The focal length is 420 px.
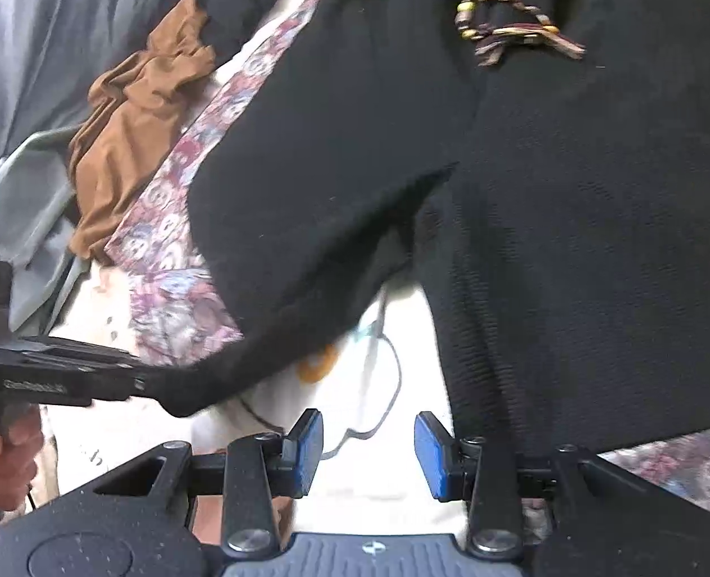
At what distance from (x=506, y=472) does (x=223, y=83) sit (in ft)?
1.802

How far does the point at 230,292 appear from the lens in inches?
11.15

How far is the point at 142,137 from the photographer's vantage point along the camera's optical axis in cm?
48.1

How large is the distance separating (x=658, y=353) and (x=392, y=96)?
24.0 cm

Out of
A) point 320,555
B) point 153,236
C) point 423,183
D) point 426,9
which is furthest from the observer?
point 153,236

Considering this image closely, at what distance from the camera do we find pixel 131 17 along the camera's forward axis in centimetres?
54.9

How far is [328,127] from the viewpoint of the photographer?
0.987 ft

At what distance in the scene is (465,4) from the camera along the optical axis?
0.300 meters

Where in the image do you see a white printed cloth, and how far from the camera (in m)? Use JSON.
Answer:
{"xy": [369, 389], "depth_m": 0.226}

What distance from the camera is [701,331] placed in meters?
0.134

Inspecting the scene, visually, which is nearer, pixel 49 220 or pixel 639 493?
pixel 639 493

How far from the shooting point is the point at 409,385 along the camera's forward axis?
8.44 inches

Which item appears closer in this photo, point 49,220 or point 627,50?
point 627,50

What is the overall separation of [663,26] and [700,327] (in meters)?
0.236

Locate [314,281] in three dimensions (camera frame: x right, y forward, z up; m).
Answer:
(-0.024, 0.249, 0.004)

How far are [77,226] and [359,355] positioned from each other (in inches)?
20.80

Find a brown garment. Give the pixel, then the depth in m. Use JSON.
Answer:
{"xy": [133, 125], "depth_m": 0.484}

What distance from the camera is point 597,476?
2.85 inches

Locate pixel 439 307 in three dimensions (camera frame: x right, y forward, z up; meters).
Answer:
(0.041, 0.202, -0.009)
